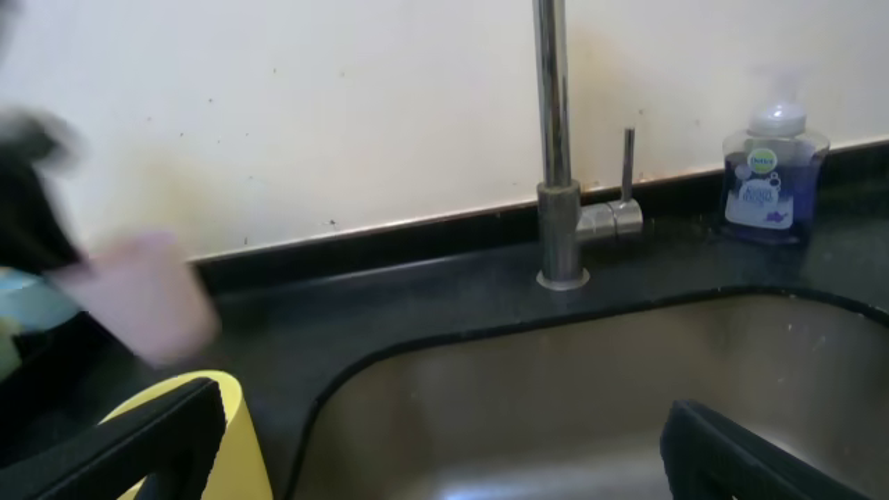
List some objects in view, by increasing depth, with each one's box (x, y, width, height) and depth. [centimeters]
1. yellow cup: [103, 371, 169, 129]; 21.9 cm
2. metal faucet: [533, 0, 110, 290]; 40.8 cm
3. stainless steel sink: [294, 296, 595, 204]; 43.2 cm
4. soap dispenser bottle: [720, 71, 109, 173]; 43.7 cm

